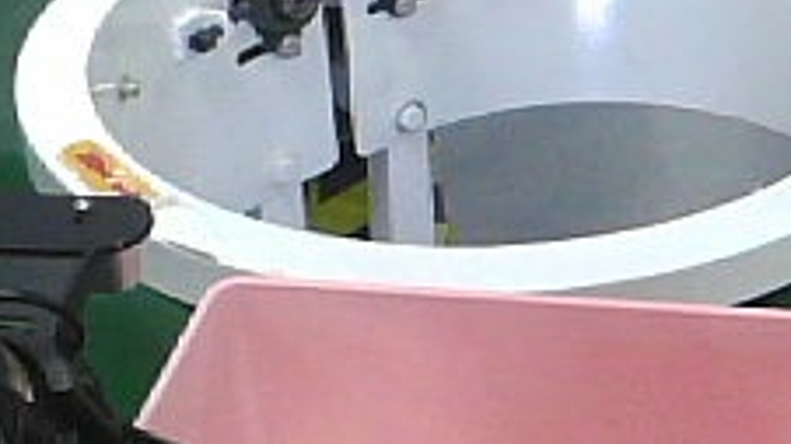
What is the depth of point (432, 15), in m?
1.362
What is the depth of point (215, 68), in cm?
121.5
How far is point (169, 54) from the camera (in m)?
1.161
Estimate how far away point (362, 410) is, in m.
0.737
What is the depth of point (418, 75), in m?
1.378
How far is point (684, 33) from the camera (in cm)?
140.3
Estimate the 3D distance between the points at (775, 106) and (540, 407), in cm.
68.7
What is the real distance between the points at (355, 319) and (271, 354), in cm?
4.3
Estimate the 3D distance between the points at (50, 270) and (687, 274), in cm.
36.5
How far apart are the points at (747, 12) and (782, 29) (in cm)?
3.3
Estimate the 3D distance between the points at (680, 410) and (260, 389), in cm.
18.0
